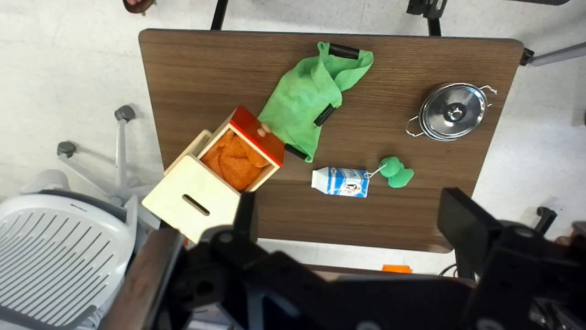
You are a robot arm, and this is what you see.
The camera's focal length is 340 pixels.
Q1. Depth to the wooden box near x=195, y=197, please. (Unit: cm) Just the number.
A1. 61.5

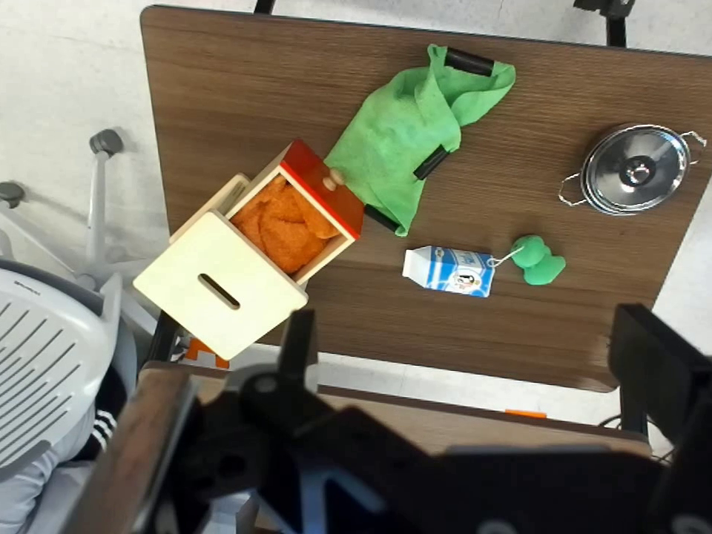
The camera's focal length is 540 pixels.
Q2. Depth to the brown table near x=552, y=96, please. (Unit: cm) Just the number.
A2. 56.6

